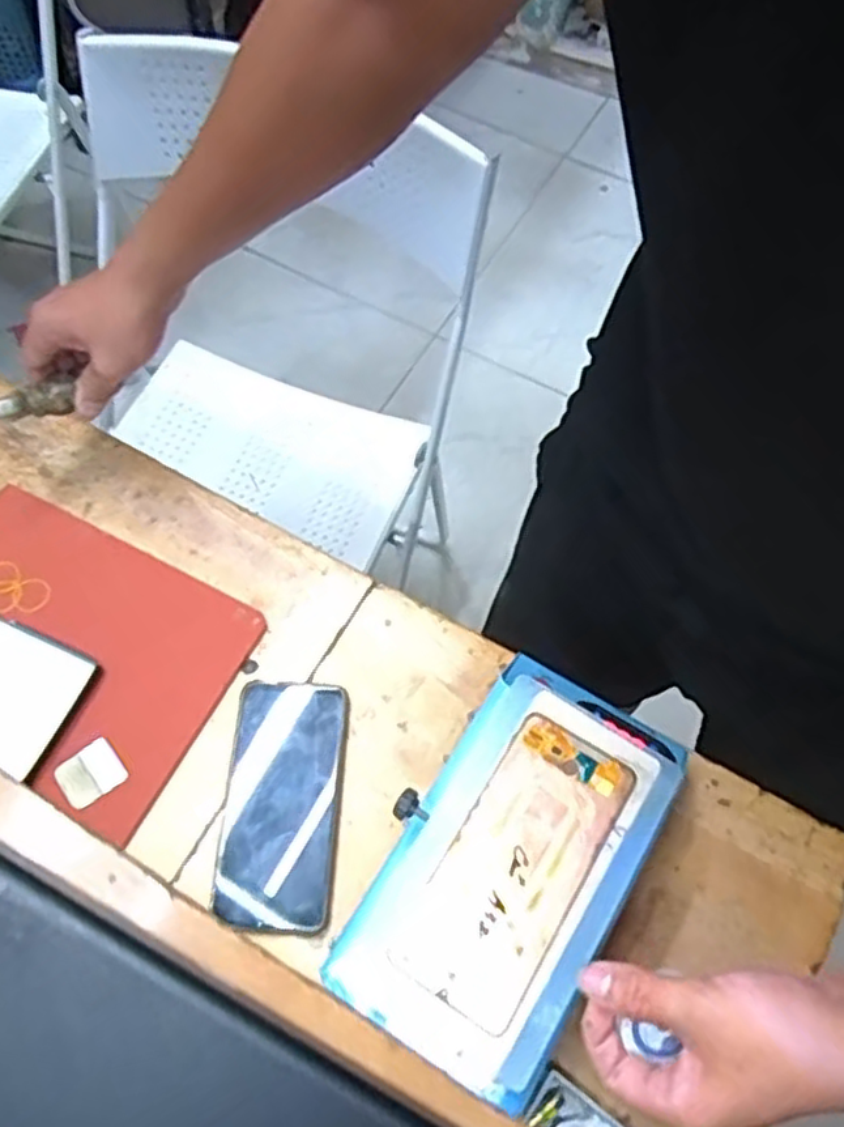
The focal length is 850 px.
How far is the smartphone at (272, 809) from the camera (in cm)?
60.0
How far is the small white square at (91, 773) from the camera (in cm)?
60.5
